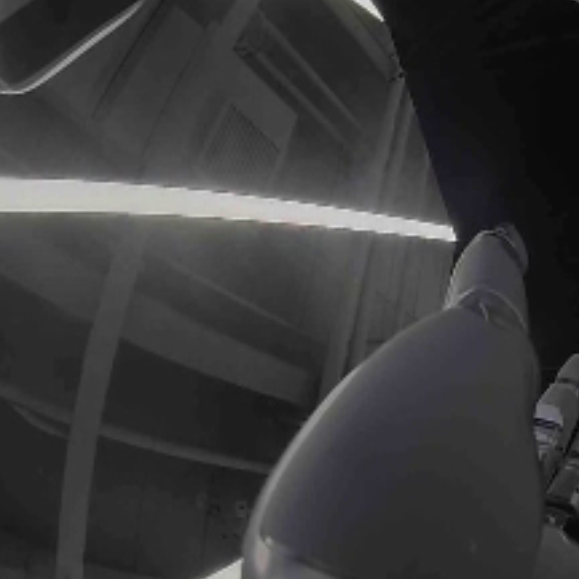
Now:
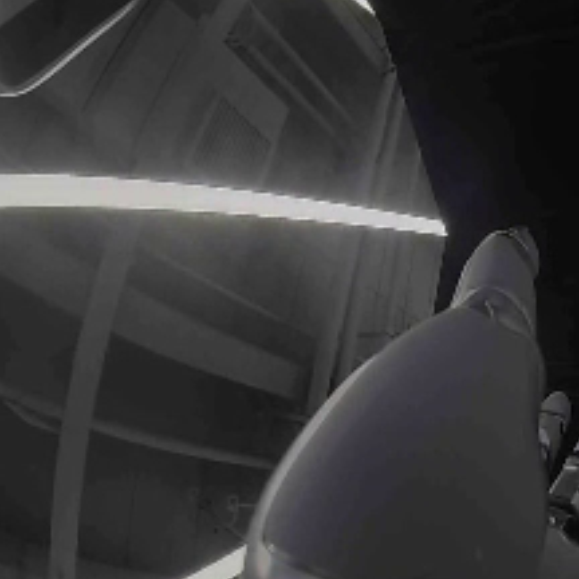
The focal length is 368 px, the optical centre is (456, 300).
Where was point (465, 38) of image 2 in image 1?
[473, 42]
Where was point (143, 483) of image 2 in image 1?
[151, 489]
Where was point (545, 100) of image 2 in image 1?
[555, 103]
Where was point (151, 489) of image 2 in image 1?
[159, 494]
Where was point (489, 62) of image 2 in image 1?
[498, 66]
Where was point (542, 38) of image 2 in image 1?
[552, 41]
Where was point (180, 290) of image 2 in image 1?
[189, 296]
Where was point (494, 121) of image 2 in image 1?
[504, 125]
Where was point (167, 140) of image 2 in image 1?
[175, 147]
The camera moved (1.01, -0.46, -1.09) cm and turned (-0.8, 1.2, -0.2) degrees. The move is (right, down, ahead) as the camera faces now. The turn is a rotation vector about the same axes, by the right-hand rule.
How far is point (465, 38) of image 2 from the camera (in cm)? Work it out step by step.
In image 1: (473, 42)
Lens distortion: too large to triangulate
Estimated depth ≈ 126.9 cm
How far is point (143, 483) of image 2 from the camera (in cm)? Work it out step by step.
In image 1: (151, 489)
Lens distortion: too large to triangulate
Estimated depth ≈ 178.1 cm
